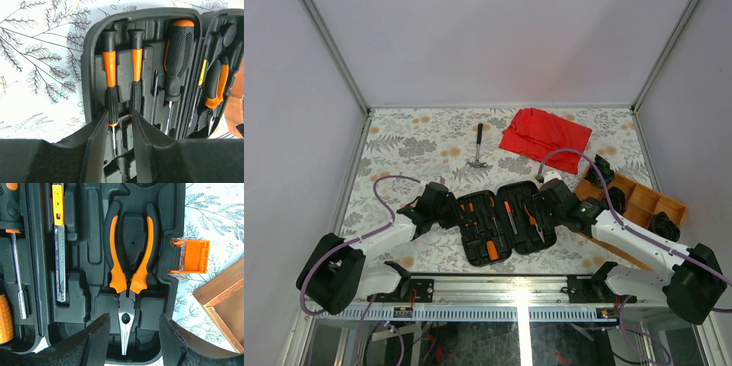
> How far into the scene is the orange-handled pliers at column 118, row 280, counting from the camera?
Around 19 cm.
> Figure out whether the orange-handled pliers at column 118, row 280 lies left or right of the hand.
Should be left.
